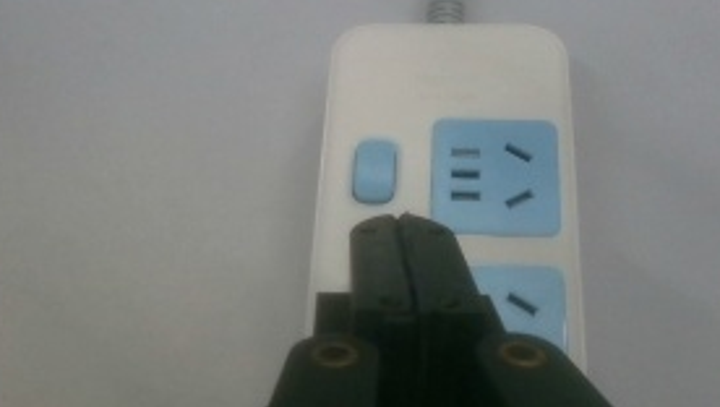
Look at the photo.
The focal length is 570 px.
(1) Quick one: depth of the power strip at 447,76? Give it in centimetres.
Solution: 16.8 cm
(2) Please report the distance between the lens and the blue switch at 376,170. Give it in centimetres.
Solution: 15.8 cm
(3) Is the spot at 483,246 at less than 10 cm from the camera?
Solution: no
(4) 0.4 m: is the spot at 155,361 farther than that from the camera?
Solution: no
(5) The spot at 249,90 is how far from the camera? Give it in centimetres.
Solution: 20.6 cm
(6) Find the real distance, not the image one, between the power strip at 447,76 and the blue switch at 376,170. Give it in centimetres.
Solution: 3.7 cm
